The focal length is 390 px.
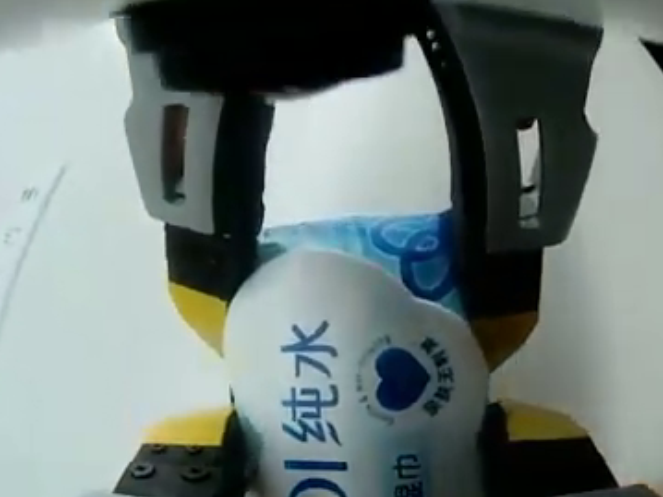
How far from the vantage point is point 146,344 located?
191 mm

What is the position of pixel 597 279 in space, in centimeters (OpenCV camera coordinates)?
(14.4, 1.8, 17.8)

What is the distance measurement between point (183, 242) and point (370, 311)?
5.3cm

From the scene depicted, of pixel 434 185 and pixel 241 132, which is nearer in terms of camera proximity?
pixel 241 132

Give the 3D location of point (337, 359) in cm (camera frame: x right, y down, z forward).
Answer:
(0.1, 2.5, 8.6)

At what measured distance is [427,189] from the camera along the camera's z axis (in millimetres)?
218

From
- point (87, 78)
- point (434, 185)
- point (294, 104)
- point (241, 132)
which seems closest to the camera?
point (241, 132)

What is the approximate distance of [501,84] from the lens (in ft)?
0.20

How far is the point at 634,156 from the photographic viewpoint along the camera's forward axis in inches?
8.46

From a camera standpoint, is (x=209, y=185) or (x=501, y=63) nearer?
(x=501, y=63)

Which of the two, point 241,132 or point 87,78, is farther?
point 87,78

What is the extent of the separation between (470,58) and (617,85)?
0.32 m

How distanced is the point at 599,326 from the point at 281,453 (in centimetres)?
17.1

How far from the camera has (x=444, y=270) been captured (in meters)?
0.10

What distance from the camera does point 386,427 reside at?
0.263ft

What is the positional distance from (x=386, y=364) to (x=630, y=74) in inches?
14.62

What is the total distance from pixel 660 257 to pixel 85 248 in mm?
369

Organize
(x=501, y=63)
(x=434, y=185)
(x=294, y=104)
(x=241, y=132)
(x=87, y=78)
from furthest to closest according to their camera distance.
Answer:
(x=87, y=78)
(x=294, y=104)
(x=434, y=185)
(x=241, y=132)
(x=501, y=63)

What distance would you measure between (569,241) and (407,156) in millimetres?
110

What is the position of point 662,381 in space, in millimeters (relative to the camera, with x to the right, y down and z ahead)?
(174, 72, 143)

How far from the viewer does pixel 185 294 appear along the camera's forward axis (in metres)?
0.11

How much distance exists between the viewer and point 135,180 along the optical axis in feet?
0.82

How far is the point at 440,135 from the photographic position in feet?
0.78
